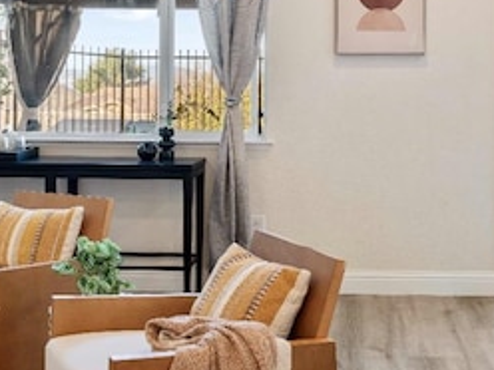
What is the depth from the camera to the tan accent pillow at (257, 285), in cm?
226.0
